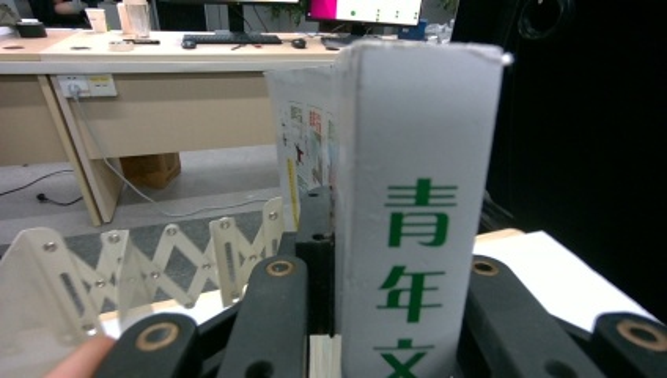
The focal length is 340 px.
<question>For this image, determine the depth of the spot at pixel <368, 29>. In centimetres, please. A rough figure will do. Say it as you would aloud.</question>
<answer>One hundred eighty-seven centimetres.</answer>
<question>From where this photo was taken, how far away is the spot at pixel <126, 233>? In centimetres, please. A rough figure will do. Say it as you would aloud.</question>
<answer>Thirty-one centimetres.</answer>
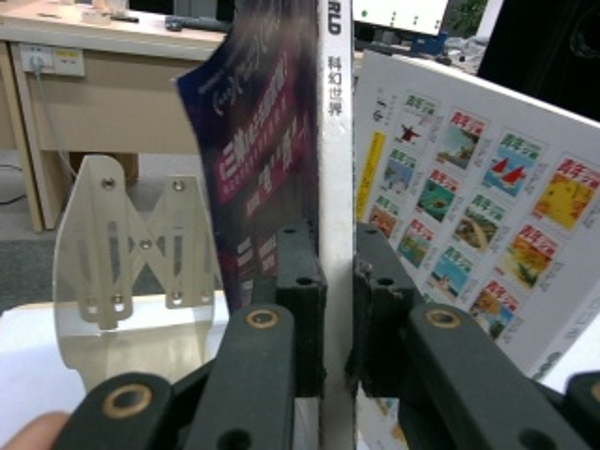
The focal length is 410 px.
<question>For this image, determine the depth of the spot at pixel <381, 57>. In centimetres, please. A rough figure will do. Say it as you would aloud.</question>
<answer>Twenty-six centimetres.</answer>
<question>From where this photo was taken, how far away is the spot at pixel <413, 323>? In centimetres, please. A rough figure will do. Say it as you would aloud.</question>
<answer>Seven centimetres.</answer>
